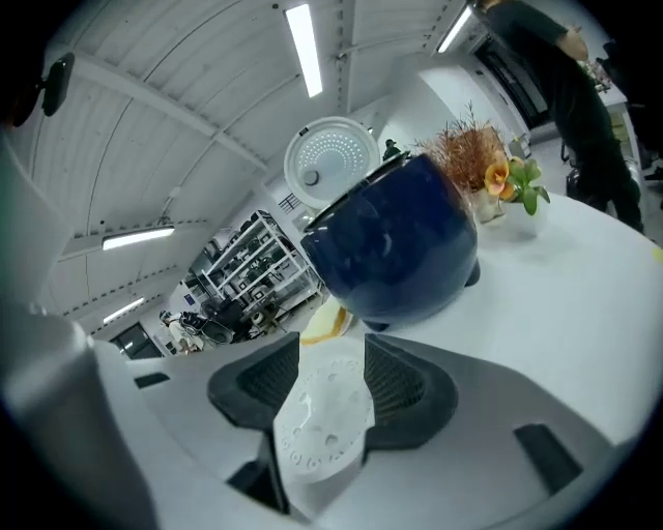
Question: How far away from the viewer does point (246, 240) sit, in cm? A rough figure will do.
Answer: 301

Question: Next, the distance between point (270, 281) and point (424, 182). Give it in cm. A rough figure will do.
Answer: 346

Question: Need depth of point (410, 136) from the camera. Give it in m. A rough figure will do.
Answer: 2.89

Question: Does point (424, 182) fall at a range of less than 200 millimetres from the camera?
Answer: yes

